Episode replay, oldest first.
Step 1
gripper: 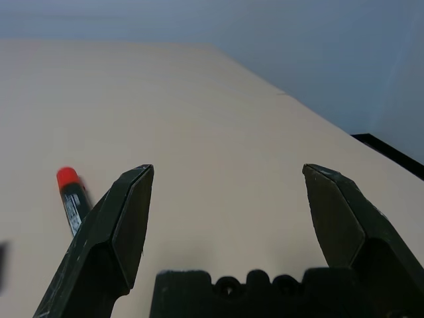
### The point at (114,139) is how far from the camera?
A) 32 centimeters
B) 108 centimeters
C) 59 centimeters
A)

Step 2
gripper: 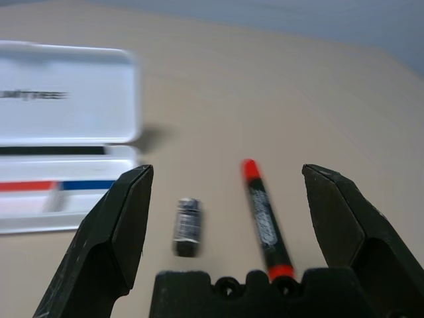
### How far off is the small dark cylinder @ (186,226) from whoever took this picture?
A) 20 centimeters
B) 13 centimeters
A)

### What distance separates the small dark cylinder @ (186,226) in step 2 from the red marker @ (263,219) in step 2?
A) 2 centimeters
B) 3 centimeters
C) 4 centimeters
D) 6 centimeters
D)

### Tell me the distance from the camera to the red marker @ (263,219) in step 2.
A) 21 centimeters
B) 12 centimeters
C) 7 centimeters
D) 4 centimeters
A)

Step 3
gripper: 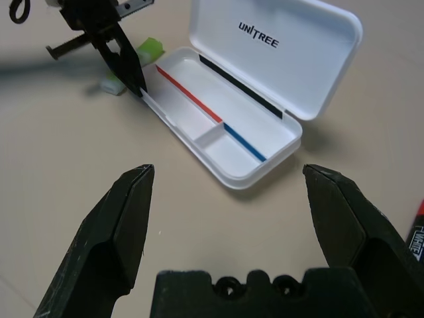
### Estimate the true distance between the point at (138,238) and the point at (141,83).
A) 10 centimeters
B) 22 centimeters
B)

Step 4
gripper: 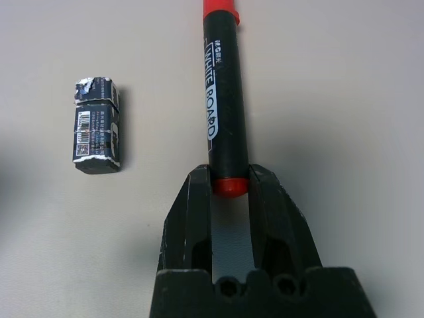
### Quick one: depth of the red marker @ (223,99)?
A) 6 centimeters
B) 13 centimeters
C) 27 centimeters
B)

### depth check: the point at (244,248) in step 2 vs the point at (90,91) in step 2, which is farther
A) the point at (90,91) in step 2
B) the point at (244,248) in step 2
A)

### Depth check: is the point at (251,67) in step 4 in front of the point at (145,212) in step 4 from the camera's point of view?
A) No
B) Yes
A)

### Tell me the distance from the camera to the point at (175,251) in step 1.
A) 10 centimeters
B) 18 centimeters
B)

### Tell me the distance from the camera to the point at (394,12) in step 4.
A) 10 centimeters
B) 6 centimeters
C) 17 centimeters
C)

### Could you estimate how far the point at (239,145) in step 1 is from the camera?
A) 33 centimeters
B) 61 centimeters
A)

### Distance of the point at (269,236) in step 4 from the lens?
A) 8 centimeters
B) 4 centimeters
A)

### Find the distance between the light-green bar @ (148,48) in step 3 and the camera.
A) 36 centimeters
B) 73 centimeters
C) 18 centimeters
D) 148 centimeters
A)

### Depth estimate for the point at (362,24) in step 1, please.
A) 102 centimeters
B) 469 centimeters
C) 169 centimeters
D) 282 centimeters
A)

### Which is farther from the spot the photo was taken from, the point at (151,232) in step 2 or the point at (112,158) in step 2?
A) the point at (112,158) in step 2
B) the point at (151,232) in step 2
A)

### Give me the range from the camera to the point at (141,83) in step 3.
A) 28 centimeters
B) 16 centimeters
A)

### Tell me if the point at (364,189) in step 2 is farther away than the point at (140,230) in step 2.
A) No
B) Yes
B)

